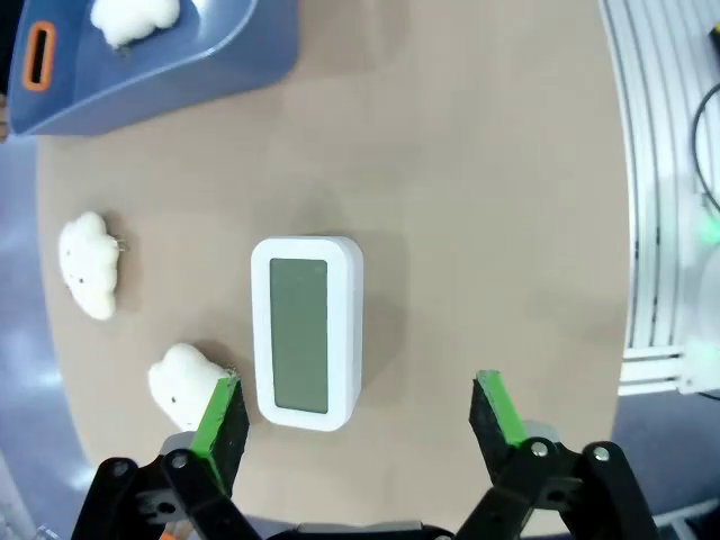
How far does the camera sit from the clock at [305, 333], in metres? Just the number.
0.269
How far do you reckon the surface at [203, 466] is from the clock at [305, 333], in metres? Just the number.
0.180
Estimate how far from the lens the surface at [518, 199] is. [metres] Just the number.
0.272
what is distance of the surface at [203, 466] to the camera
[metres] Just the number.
0.089
